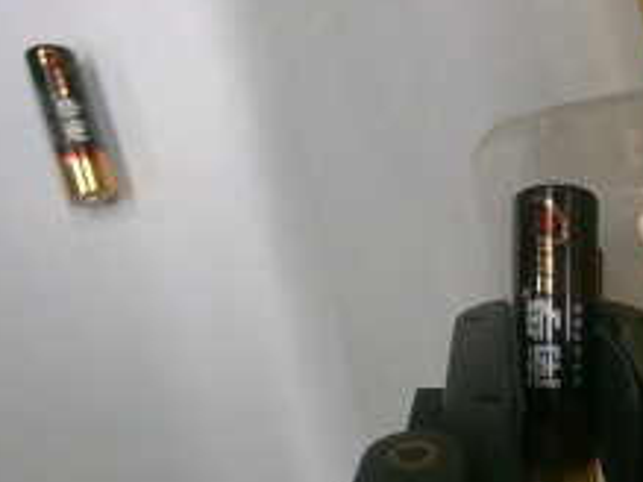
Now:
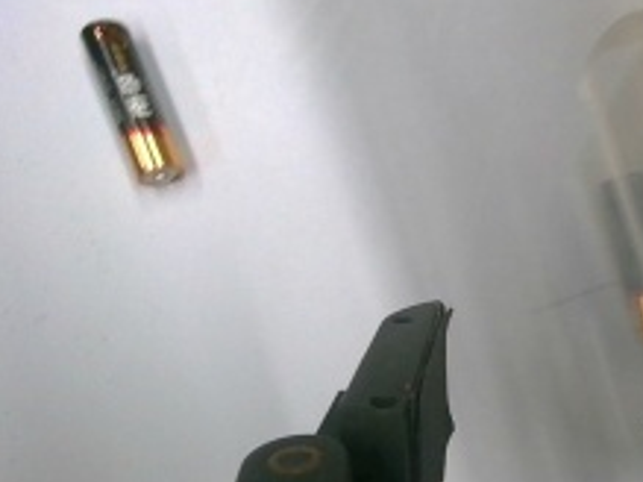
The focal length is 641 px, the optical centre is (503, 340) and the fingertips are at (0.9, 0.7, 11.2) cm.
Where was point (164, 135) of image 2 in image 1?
[100, 160]
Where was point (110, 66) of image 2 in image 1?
[50, 89]
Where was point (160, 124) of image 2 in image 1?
[96, 149]
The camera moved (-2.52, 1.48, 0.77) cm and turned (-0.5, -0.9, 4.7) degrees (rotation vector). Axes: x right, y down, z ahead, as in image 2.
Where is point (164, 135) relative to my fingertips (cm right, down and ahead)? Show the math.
Same point in image 1: (100, 160)
Lens distortion: small
Corrected for the turn = (100, 160) rotated by (0.5, 0.9, -4.7) degrees = (100, 189)
Disparity in x = 100 − 164 = -64 px
Pixels from centre = 100 − 503 = -403 px
Depth = (focal length × move right − pixels from centre × move ahead) ÷ disparity = (641 × (-2.52) − (-403) × 0.77) ÷ (-64) = (-1615.32 − (-310.31)) ÷ (-64) = -1305.01 ÷ (-64) = 20.4 cm
Right of the camera ≈ -10.9 cm
Down from the camera ≈ -6.6 cm
Offset = (right, down, depth) − fingertips = (-10.9, -6.6, 20.4) − (0.9, 0.7, 11.2) = (-11.8, -7.3, 9.2) cm
Between the fingers? no
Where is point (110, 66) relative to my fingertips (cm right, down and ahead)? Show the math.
Same point in image 1: (50, 89)
Lens distortion: small
Corrected for the turn = (50, 89) rotated by (0.5, 0.9, -4.7) degrees = (45, 123)
Disparity in x = 45 − 110 = -65 px
Pixels from centre = 45 − 503 = -458 px
Depth = (focal length × move right − pixels from centre × move ahead) ÷ disparity = (641 × (-2.52) − (-458) × 0.77) ÷ (-65) = (-1615.32 − (-352.66)) ÷ (-65) = -1262.66 ÷ (-65) = 19.4 cm
Right of the camera ≈ -12.0 cm
Down from the camera ≈ -8.4 cm
Offset = (right, down, depth) − fingertips = (-12.0, -8.4, 19.4) − (0.9, 0.7, 11.2) = (-12.9, -9.1, 8.2) cm
Between the fingers? no
